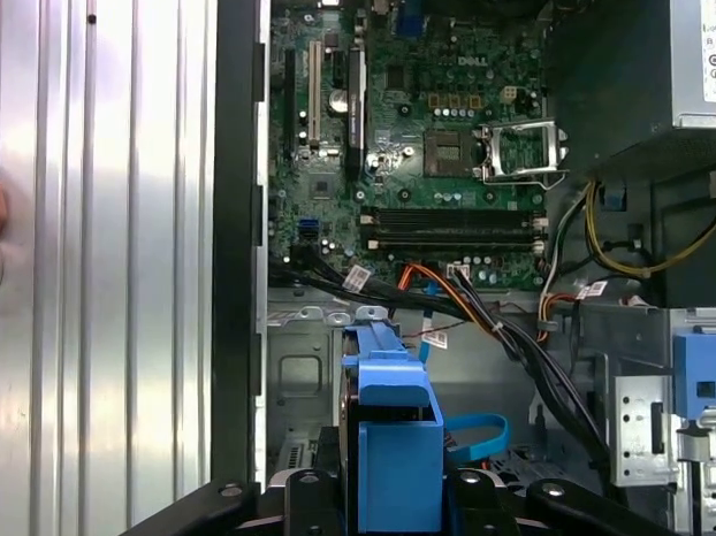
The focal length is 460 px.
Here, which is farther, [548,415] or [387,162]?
[387,162]

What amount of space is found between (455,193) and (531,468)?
234 mm

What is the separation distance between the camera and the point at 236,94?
9.12 inches

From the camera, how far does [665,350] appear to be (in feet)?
0.850

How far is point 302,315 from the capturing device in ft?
0.800

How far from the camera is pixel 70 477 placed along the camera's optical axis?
37.9 centimetres

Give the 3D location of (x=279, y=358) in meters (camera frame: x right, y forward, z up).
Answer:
(-0.069, 0.395, -0.079)

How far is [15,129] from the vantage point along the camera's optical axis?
0.394 meters

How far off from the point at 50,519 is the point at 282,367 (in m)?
0.233

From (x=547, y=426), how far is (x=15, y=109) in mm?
522

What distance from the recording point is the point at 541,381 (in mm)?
304

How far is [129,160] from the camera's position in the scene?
1.311ft

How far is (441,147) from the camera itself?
0.399 metres

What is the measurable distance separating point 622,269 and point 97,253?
1.446 feet

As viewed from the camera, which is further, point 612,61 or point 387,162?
point 387,162

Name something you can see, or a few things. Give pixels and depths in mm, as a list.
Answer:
- blue carrier (388,428): 111 mm

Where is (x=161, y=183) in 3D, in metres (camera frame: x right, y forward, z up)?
(-0.173, 0.400, 0.075)

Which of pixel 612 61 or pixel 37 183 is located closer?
pixel 612 61
